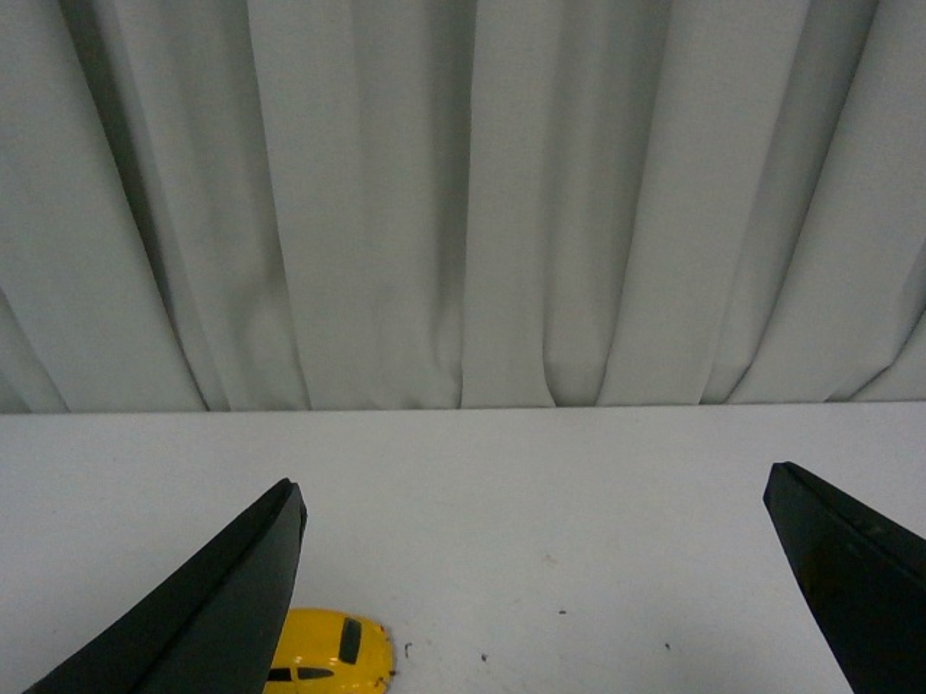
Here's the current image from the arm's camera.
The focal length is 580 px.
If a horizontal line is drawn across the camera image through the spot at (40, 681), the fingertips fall above it.
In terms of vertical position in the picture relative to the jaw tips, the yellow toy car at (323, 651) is further down.
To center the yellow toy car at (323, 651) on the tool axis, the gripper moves 8.7 cm to the left and 23.5 cm down.
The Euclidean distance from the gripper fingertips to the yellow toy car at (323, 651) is 27.7 cm.
